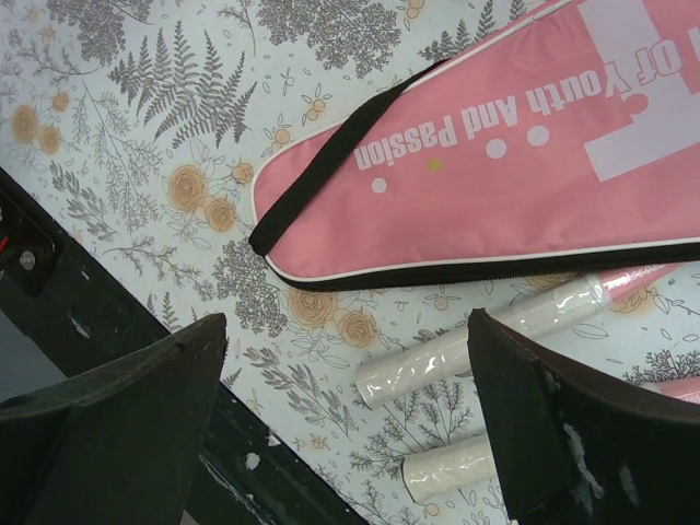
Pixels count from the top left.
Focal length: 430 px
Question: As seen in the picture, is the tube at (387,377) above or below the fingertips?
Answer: In the picture, the tube at (387,377) is below the fingertips.

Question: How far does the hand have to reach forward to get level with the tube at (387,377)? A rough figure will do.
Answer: Projected onto the approach axis, the distance from the fingertips to the tube at (387,377) comes to 5 cm.

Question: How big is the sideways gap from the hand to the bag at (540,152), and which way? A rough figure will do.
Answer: The side-to-side move that centers the gripper on the bag at (540,152) is 11 cm to the right.

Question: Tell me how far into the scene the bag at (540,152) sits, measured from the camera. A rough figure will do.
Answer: The distance between the lens and the bag at (540,152) is 25 cm.

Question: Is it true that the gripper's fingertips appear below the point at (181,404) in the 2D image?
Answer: No.

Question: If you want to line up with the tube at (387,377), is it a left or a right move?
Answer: With respect to the fingers, the tube at (387,377) is located on the right.

